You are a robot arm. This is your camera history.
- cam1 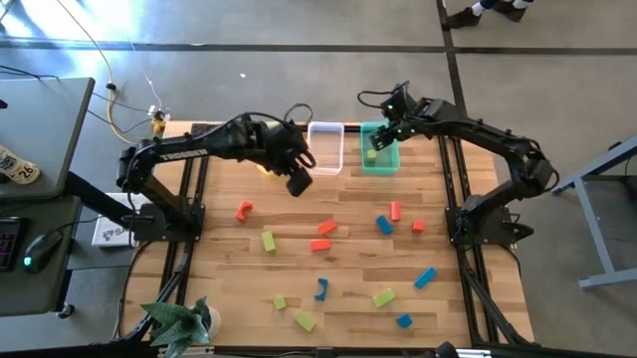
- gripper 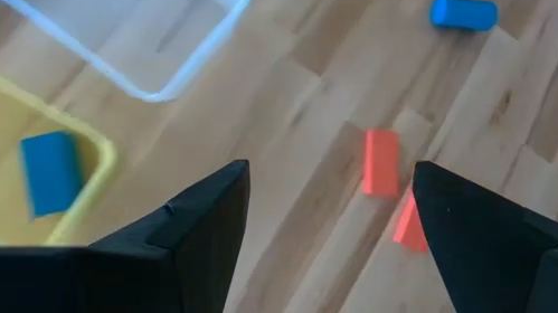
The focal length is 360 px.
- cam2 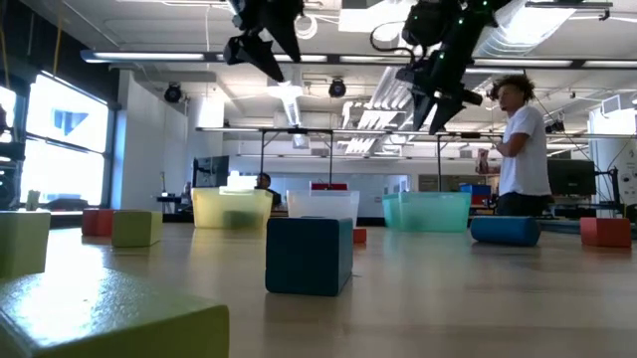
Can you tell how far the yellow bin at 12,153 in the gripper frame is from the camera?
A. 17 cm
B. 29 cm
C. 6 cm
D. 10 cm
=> B. 29 cm
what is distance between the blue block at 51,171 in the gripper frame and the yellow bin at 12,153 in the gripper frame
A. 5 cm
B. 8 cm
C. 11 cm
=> A. 5 cm
